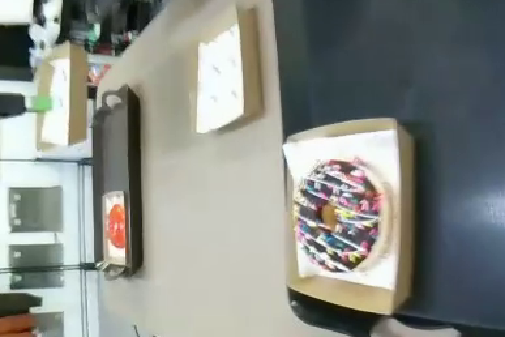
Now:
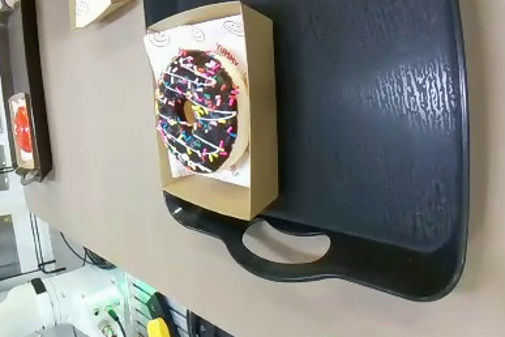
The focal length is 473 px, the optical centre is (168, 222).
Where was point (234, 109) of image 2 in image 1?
[376, 213]
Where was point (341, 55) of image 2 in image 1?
[475, 169]
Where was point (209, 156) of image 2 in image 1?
[349, 255]
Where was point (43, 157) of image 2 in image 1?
[135, 255]
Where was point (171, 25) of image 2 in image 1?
[315, 136]
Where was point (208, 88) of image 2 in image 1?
[354, 193]
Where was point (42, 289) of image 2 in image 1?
out of view
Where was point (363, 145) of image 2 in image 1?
[492, 247]
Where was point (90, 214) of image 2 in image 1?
[185, 314]
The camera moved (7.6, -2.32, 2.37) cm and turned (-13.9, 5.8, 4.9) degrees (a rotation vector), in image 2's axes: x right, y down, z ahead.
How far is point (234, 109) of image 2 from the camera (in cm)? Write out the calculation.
Same point in image 1: (376, 213)
Lens distortion: too large to triangulate
Depth ≈ 31.1 cm
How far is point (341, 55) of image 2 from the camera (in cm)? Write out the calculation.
Same point in image 1: (475, 169)
Lens distortion: too large to triangulate
Depth ≈ 25.8 cm
